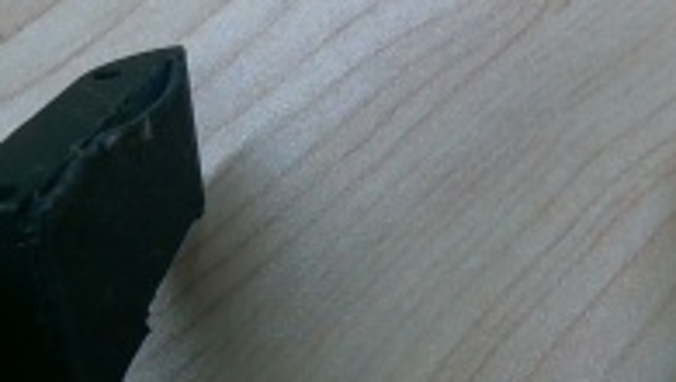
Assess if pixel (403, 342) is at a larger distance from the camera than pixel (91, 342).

yes

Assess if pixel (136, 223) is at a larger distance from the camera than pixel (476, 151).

no

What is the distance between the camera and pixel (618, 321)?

9.4 centimeters

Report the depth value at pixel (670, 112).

10.1 centimeters

